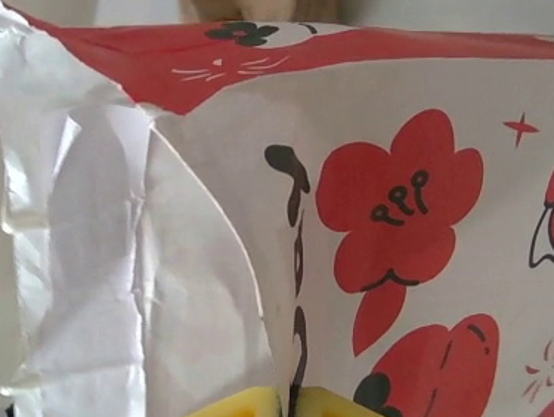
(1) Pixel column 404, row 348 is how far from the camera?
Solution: 127 millimeters
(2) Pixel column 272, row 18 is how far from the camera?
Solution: 418 millimeters
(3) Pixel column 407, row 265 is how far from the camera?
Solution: 119 millimeters
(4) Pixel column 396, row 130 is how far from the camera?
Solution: 108 millimeters
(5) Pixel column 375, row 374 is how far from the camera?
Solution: 124 millimeters
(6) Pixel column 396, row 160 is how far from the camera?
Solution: 110 millimeters
